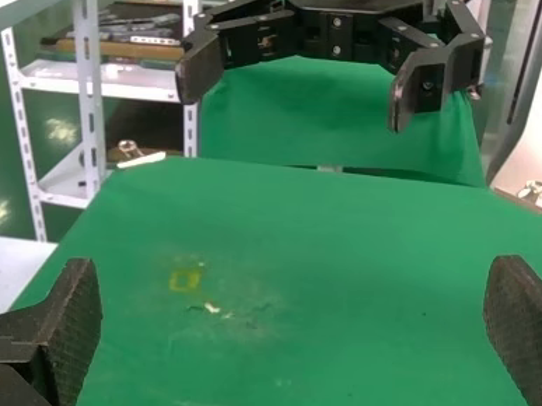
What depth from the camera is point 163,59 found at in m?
1.442

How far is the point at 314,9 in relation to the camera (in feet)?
1.049

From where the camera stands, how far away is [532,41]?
1646 millimetres

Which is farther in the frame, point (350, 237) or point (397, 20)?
point (350, 237)

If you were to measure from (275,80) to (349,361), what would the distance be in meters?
0.790

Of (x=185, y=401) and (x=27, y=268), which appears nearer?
(x=185, y=401)

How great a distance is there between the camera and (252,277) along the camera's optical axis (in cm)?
64.0

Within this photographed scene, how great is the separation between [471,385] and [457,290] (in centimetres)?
13.8

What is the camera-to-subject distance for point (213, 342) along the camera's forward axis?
21.74 inches

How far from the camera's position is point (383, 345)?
0.566 m

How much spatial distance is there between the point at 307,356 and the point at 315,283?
0.109 meters

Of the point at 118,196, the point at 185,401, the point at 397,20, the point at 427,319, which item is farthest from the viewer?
the point at 118,196

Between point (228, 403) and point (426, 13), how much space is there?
33.2 cm

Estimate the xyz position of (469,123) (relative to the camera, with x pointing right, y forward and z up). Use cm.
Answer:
(39.6, 124.4, 15.7)

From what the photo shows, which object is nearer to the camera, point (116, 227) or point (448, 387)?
point (448, 387)

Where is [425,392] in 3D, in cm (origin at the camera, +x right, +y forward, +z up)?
(13.2, 51.9, -16.3)

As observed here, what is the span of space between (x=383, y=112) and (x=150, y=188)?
65.3 centimetres

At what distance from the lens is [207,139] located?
1.293 m

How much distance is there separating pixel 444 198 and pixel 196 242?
342 mm

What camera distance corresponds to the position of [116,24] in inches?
61.00

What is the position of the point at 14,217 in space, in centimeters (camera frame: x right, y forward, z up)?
(-86.4, 201.6, -5.1)

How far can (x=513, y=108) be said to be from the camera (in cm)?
173.9

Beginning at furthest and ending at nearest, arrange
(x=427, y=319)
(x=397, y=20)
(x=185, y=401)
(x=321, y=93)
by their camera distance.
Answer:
(x=321, y=93) > (x=427, y=319) > (x=185, y=401) > (x=397, y=20)
